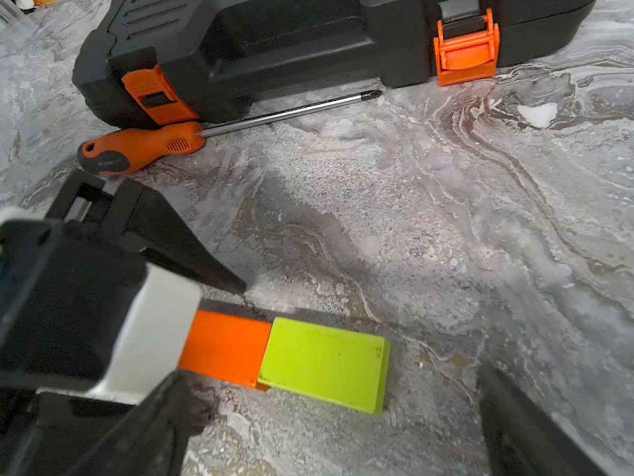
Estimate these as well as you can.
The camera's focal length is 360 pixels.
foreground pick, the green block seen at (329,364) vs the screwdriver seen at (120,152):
green block
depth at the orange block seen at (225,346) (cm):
19.2
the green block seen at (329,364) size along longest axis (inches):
2.4
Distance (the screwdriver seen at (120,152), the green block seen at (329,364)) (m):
0.233
